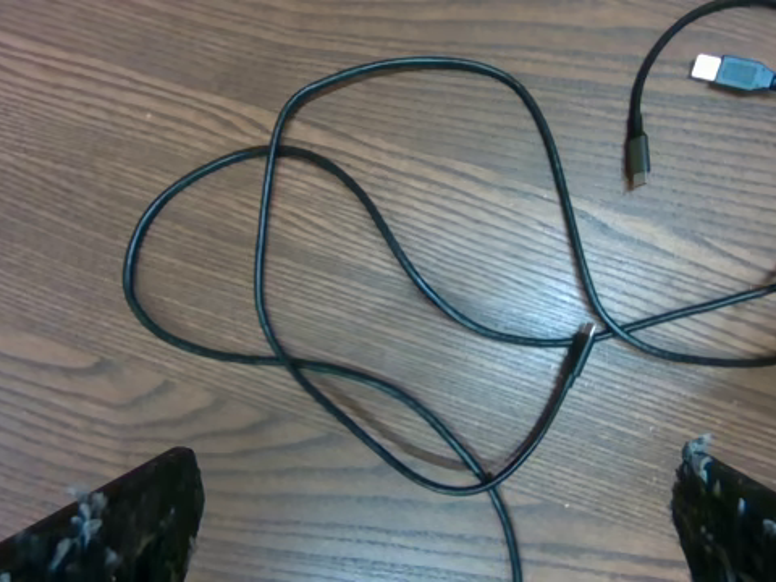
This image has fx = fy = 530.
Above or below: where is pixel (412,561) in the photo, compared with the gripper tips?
below

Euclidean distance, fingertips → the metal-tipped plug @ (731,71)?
30.0 cm

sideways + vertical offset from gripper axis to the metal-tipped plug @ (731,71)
16.3 cm right, then 5.5 cm up

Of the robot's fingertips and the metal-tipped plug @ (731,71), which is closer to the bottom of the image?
the robot's fingertips

